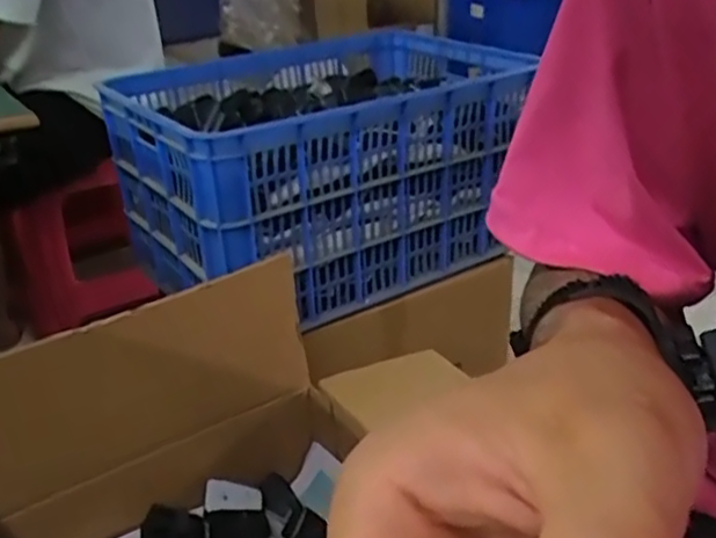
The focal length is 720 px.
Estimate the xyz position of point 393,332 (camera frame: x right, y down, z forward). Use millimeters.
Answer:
(53, 94, 1077)

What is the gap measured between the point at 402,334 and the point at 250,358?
31.7 cm

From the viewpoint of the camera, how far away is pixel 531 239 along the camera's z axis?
1.219ft

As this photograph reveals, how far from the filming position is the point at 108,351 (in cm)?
71.7

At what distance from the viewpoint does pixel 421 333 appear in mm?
1110

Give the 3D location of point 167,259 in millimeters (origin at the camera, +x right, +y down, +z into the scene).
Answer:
(-288, -15, 1091)

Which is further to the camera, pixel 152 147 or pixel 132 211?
pixel 132 211

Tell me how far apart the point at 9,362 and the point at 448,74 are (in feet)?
2.942

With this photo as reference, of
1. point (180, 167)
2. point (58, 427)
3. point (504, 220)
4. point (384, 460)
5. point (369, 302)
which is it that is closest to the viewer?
point (384, 460)

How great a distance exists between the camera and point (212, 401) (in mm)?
823

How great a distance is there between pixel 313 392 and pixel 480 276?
14.69 inches

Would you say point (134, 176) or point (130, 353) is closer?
point (130, 353)

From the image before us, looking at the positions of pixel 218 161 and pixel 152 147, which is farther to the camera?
pixel 152 147

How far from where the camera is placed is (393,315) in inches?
41.99

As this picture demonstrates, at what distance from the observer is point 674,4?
0.920ft

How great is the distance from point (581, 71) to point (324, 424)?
657mm

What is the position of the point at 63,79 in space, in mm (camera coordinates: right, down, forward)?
(-664, -426, 1627)

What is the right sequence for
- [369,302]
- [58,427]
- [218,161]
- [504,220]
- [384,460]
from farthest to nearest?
[369,302] → [218,161] → [58,427] → [504,220] → [384,460]

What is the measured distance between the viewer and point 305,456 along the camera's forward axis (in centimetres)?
90.7

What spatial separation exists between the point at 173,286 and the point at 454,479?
1.067m

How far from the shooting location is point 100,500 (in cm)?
78.3

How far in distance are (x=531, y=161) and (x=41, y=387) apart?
21.03 inches

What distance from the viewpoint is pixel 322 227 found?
95.0cm
